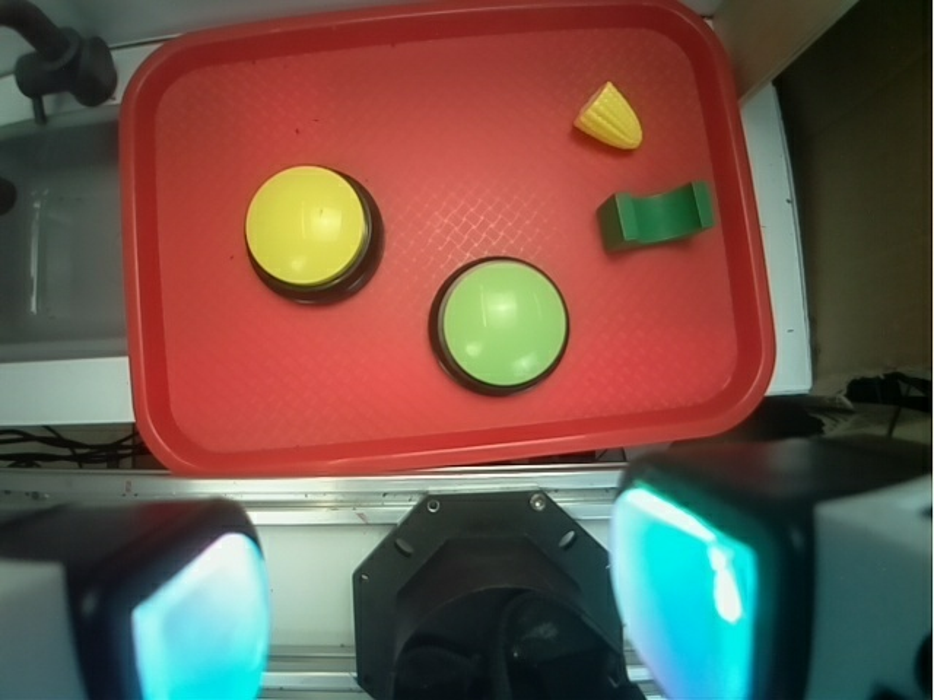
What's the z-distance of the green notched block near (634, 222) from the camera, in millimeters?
293 mm.
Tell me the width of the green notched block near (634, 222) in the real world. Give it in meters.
0.030 m.
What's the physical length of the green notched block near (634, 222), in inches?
2.7 in.
